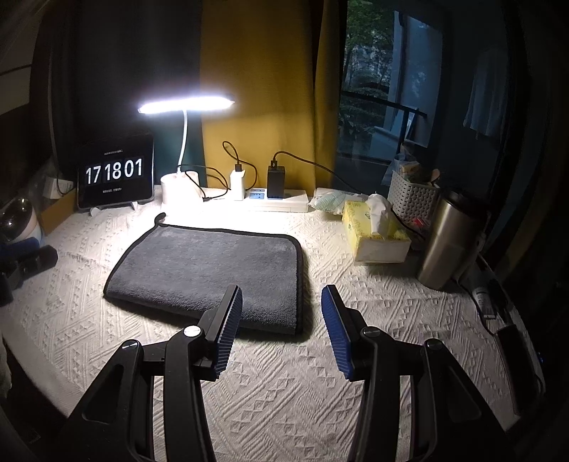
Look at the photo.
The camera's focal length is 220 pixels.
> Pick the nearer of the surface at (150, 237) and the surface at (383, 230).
the surface at (383, 230)
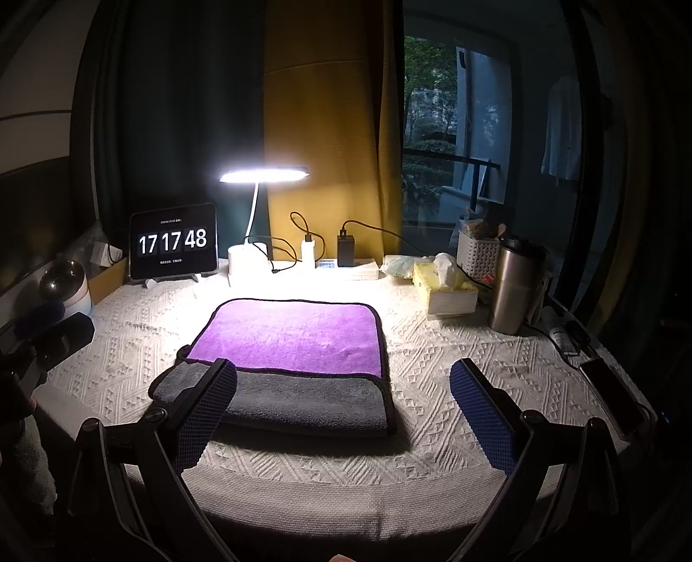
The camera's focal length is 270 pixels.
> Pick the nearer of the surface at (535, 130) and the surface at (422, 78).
the surface at (535, 130)
